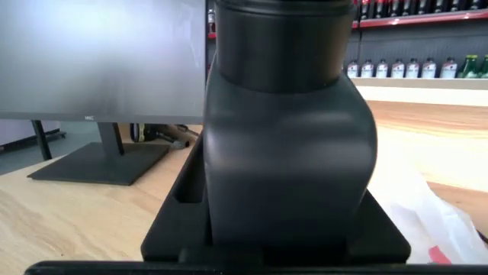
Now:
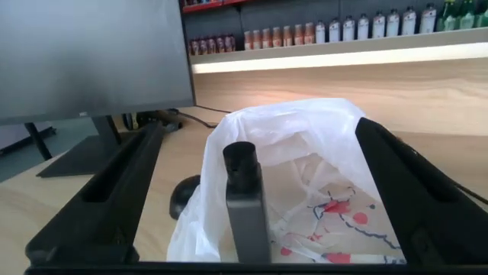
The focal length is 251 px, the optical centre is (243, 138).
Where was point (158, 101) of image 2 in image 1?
[168, 114]
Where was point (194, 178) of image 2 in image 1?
hidden
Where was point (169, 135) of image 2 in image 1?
[174, 152]
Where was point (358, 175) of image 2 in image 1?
hidden
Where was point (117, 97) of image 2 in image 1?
[126, 105]
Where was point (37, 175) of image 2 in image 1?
[28, 176]
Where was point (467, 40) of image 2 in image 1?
out of view
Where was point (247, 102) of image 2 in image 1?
hidden
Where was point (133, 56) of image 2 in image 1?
[151, 65]
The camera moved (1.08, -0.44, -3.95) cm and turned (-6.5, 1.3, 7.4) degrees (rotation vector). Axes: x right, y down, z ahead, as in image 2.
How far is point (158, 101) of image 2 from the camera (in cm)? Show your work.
Same point in image 1: (168, 114)
Lens distortion: small
Without the rotation = (168, 114) rotated by (6.5, -1.3, -7.4) degrees = (156, 95)
Parallax in y = 95 - 101 = -6 px, too small to triangulate
Depth by eye ~ 52.6 cm
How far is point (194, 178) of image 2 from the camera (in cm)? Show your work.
Same point in image 1: hidden, so can't triangulate
Depth by eye ~ 41.8 cm
